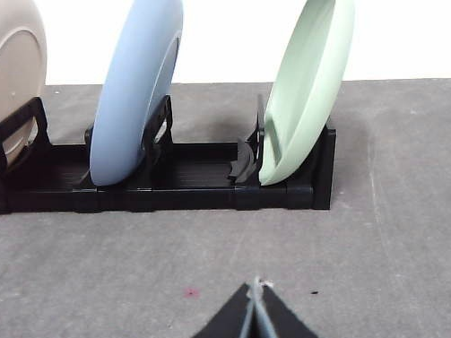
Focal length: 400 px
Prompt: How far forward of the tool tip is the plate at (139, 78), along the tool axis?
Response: 0.198 m.

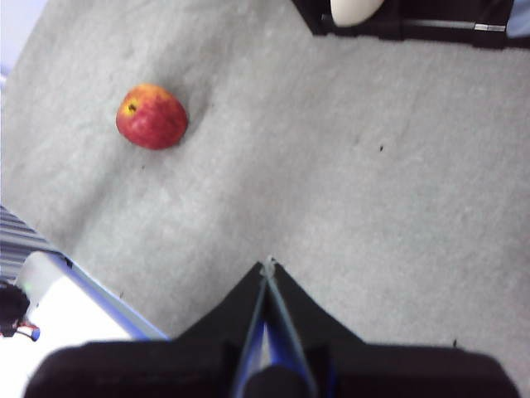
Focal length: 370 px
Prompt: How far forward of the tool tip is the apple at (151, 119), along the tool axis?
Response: 0.300 m.

